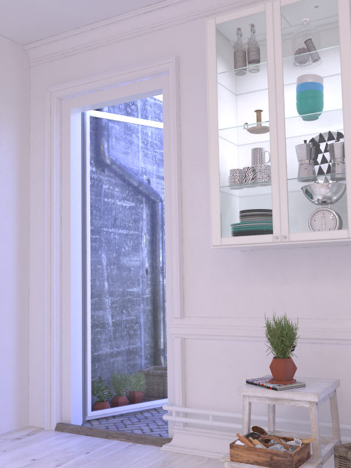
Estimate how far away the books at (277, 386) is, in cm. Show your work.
Endpoints: (249, 379), (303, 387)
Actual size ≈ 27.1 cm
Apparent size = √((303 - 249)² + (387 - 379)²) = 55 px
Focal length ≈ 540 px
Distance from the camera = focal length × actual size / apparent size = 540 × 27.1 / 55 = 266.1 cm
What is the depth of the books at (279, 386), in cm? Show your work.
Endpoints: (246, 383), (305, 386)
Actual size ≈ 29.1 cm
Apparent size = √((305 - 246)² + (386 - 383)²) = 59 px
Distance from the camera = focal length × actual size / apparent size = 540 × 29.1 / 59 = 266.3 cm
